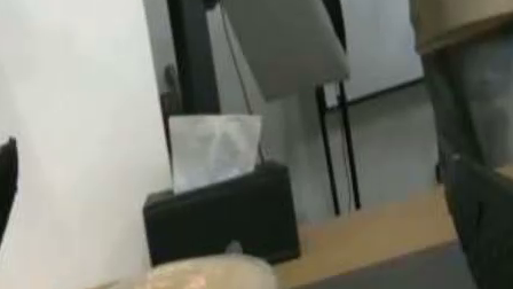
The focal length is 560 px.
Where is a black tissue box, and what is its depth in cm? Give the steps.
Pixel: (246, 210)
Edge pixels: (145, 232), (294, 208)
Size in the image = √((294 - 145)² + (232 - 208)²) = 151 px
Physical size ≈ 19.4 cm
Depth = focal length × physical size / size in the image = 560 × 19.4 / 151 = 71.9 cm
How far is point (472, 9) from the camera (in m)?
1.253
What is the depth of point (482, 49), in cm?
128.4
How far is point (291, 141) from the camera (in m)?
3.177
